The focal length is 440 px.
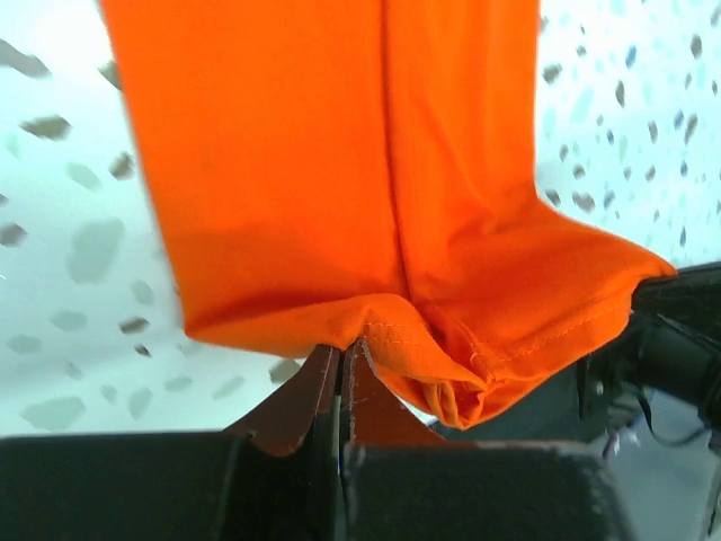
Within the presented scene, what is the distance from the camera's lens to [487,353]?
0.645ft

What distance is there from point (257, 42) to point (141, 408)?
0.164 metres

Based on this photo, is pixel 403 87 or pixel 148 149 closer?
pixel 148 149

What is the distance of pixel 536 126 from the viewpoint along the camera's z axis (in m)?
0.282

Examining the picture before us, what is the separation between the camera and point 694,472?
0.625 meters

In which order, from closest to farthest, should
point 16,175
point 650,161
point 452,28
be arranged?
point 16,175 < point 452,28 < point 650,161

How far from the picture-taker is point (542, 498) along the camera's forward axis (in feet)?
0.101

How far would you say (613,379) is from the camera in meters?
0.411

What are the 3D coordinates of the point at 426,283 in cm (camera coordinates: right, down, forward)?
(3.3, 0.5, 24.5)

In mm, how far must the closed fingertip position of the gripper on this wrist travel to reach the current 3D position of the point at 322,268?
77

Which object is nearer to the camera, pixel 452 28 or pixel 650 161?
pixel 452 28

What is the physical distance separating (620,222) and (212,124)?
33.5cm

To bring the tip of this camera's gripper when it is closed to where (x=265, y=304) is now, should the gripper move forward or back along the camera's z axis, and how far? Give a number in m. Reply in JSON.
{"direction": "forward", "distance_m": 0.057}

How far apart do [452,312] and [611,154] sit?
21.3cm

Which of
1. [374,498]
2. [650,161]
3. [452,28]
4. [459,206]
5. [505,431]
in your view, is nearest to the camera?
[374,498]

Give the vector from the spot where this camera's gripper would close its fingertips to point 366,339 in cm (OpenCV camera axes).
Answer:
(0.8, -0.1, 1.0)

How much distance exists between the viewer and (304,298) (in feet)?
0.710

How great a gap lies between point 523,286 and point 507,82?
0.406 feet

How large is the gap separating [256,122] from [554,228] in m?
0.163

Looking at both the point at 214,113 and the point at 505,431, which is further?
the point at 505,431

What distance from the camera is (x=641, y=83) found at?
0.332m

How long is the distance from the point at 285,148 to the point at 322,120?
2.2 centimetres

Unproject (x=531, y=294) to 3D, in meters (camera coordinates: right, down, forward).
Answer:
(0.078, 0.010, 0.208)

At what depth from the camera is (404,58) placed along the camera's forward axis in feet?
0.695

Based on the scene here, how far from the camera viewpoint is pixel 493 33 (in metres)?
0.239

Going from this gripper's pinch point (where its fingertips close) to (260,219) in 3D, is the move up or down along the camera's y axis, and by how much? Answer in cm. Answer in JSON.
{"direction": "up", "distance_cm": 4.9}

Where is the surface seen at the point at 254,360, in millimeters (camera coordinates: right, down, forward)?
(-56, 42, 216)
